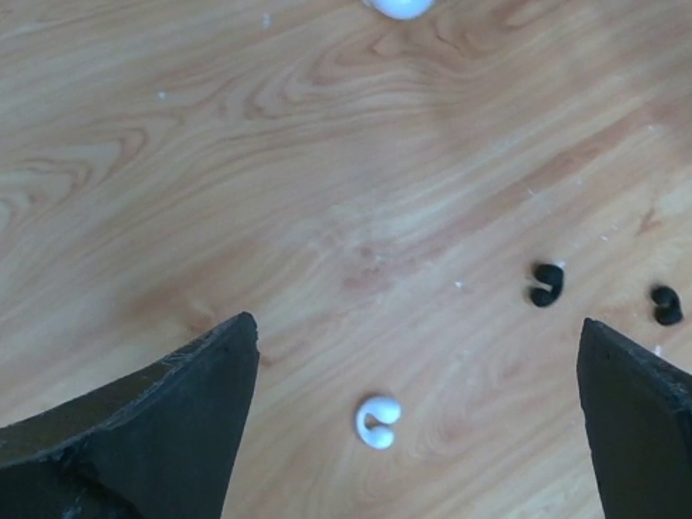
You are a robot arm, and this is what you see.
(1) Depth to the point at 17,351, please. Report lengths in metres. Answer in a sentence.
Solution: Looking through the camera, the point at 17,351 is about 0.296 metres away.
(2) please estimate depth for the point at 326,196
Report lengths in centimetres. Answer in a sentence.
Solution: The camera is separated from the point at 326,196 by 33.1 centimetres.
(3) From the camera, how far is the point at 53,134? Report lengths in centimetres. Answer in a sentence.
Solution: The point at 53,134 appears at a camera distance of 29.6 centimetres.
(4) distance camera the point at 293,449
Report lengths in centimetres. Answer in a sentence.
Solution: The z-distance from the camera to the point at 293,449 is 33.1 centimetres.
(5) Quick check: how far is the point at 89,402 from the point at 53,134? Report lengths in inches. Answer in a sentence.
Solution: Measured in 3D, the distance from the point at 89,402 to the point at 53,134 is 9.2 inches.
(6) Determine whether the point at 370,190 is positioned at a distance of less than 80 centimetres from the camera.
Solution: Yep.
